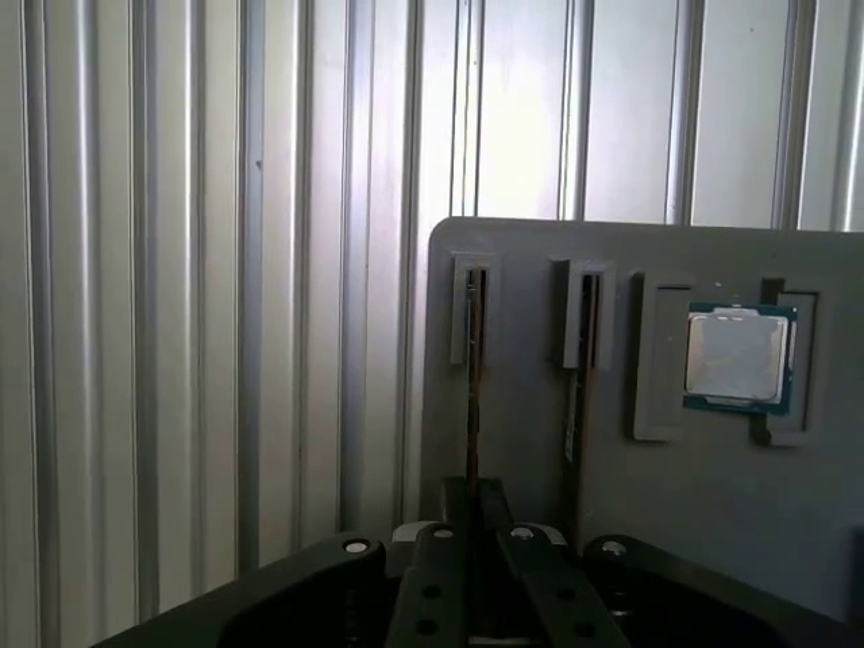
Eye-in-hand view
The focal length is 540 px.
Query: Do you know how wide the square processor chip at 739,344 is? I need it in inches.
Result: It's about 1.3 in across.
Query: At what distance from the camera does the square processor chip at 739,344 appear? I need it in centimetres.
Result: Maybe 18.0 cm.
